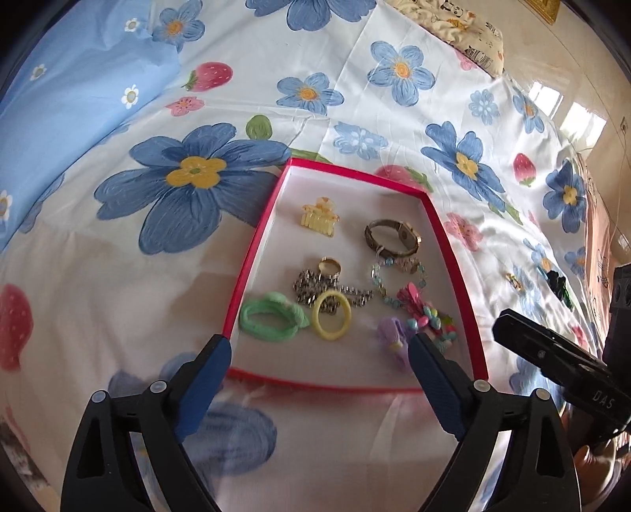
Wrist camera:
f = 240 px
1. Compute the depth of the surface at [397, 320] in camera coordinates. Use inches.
8.0 inches
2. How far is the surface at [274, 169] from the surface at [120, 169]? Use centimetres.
23.4 centimetres
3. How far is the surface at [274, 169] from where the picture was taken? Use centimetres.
31.6 centimetres
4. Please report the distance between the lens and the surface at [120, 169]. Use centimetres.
24.0 centimetres
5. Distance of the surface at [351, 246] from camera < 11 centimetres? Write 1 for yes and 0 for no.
0
